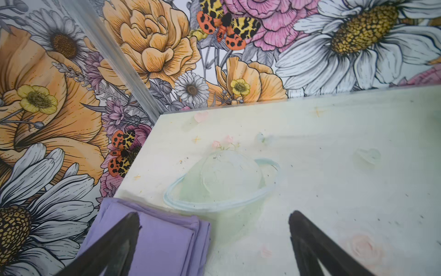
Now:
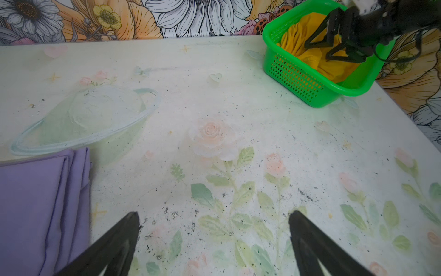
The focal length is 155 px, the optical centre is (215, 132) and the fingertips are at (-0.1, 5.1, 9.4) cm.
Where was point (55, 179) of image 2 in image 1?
[182, 254]
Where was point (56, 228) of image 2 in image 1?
out of view
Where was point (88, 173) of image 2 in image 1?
[206, 252]
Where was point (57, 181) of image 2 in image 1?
[184, 257]
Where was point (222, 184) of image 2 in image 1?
out of view
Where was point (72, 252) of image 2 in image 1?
out of view
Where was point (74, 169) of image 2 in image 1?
[197, 246]
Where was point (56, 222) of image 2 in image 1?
out of view
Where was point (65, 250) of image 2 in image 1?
out of view
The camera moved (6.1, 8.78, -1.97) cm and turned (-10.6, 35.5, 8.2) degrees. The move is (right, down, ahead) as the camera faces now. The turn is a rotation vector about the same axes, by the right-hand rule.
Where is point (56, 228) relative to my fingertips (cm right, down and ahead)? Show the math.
Same point in image 1: out of view, so can't triangulate
Estimated depth ≈ 20.8 cm
Right of the camera ≈ -21.2 cm
Down from the camera ≈ 12.1 cm
From the fingertips = (right, down, depth) - fingertips = (-21.2, 12.1, 20.8) - (-0.1, 5.1, 9.4) = (-21.1, 7.0, 11.4) cm
Between the fingers? no
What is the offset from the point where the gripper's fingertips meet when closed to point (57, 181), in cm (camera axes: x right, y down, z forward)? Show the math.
Same point in image 1: (184, 257)
Lens distortion: small
With the camera's turn undone = (184, 257) rotated by (10.6, -35.5, -8.2) degrees = (91, 257)
Parallax in y = 257 - 181 = 76 px
Pixels from centre = 257 - 132 = 125 px
Depth = (focal length * move down - pixels from centre * move ahead) / parallax = (155 * 8.78 - 125 * (-1.97)) / 76 = (1360.9 - (-246.25)) / 76 = 1607.15 / 76 = 21.1 cm
Right of the camera ≈ -21.4 cm
Down from the camera ≈ 6.2 cm
From the fingertips = (right, down, depth) - fingertips = (-21.4, 6.2, 21.1) - (-0.1, 5.1, 9.4) = (-21.3, 1.1, 11.7) cm
Between the fingers? no
